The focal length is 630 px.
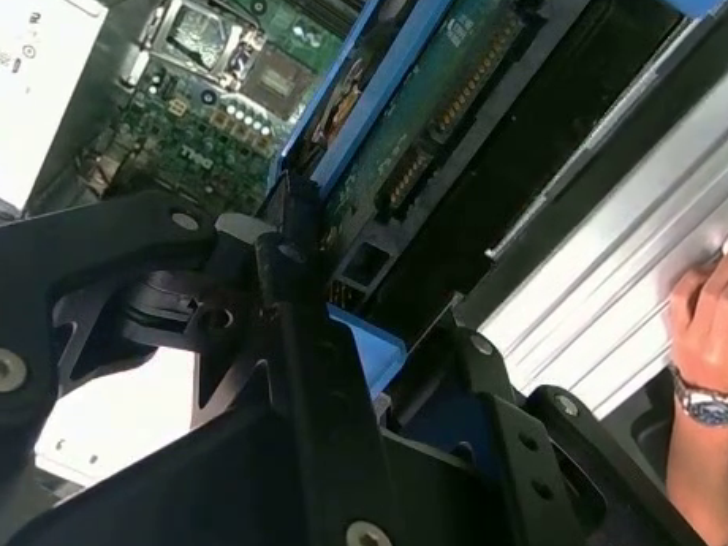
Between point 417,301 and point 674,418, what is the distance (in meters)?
0.649

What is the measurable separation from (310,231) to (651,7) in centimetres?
7.2

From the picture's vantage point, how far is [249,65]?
0.444m

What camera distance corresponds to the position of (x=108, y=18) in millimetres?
297

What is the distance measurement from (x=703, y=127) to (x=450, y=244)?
0.464 metres

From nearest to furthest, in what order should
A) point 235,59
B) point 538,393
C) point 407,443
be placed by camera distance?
point 407,443 → point 538,393 → point 235,59

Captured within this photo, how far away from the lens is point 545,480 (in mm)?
92

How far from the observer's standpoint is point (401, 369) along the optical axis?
0.132m

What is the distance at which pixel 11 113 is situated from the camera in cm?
31.3

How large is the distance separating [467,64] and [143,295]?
6.8cm

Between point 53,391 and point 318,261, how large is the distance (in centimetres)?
6.3

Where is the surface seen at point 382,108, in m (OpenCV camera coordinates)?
(0.004, -0.036, 0.137)

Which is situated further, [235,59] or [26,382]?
[235,59]

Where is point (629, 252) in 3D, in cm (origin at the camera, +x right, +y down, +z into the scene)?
(22.7, -1.8, 56.0)

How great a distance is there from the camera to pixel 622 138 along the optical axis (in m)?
0.319

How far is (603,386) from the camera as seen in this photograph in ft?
2.100

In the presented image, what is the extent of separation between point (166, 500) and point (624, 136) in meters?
0.307

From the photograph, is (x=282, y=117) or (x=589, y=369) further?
(x=589, y=369)

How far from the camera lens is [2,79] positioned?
0.304 m

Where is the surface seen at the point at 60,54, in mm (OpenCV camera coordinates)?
(-151, -109, 300)

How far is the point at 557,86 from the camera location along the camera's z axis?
0.351 ft

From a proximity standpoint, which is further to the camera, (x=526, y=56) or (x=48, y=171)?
(x=48, y=171)

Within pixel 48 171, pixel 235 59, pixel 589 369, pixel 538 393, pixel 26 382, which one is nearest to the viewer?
pixel 26 382
